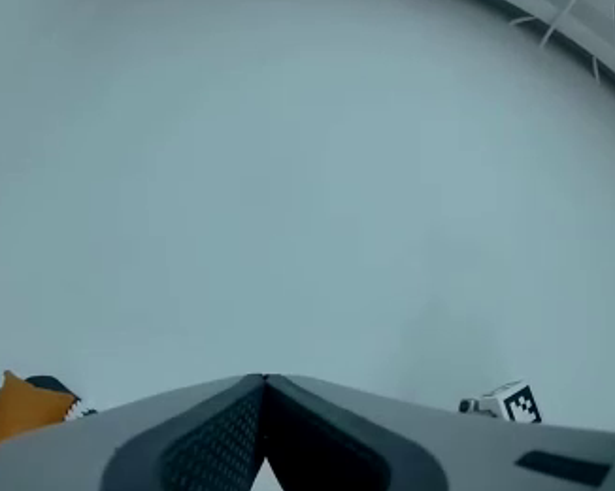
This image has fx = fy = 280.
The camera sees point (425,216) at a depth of seventy-nine centimetres.
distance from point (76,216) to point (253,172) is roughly fifty-six centimetres
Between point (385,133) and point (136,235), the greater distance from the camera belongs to point (385,133).
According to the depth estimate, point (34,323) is sixty-one centimetres from the camera.
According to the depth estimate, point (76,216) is sixty-eight centimetres from the camera.
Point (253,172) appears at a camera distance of seventy-seven centimetres.
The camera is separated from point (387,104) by eighty-six centimetres.
